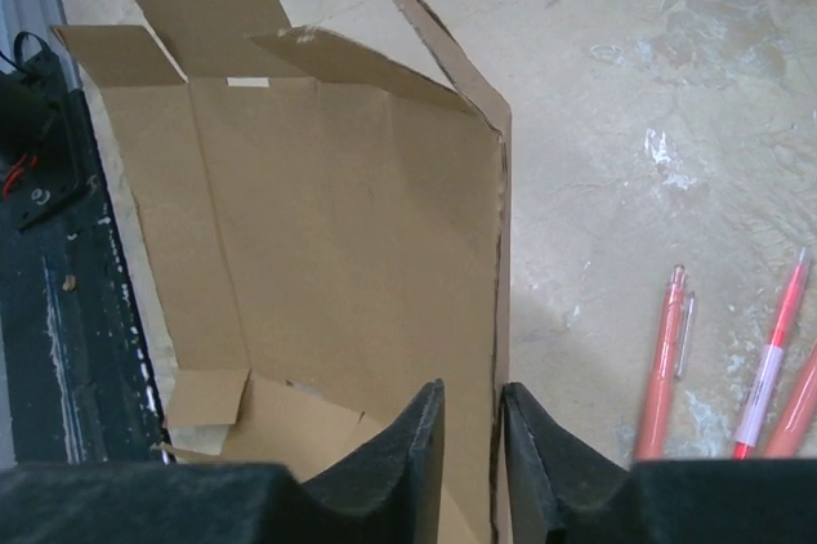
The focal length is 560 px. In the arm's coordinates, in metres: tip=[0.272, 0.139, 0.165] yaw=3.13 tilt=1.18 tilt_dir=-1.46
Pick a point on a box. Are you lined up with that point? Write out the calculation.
Box: at (317, 165)
Where the gripper would land if it went straight down: (564, 429)
Gap right in the picture ≈ -0.093 m
Gap up in the picture ≈ 0.113 m
Picture right, in the arm's axes = (cos(yaw), sin(yaw)) = (cos(3.13), sin(3.13)) = (-1.000, 0.012)
Picture up, in the arm's axes = (-sin(yaw), cos(yaw)) = (-0.012, -1.000)
Move = gap right · picture right + gap up · picture up = -0.093 · (-1.000, 0.012) + 0.113 · (-0.012, -1.000) = (0.092, -0.114) m
New position = tip + move = (0.272, 0.139) + (0.092, -0.114) = (0.364, 0.025) m
Distance to move = √(0.092² + (-0.114)²) = 0.146 m
Lined up (within 0.02 m)? 0.146 ≥ 0.02, so no
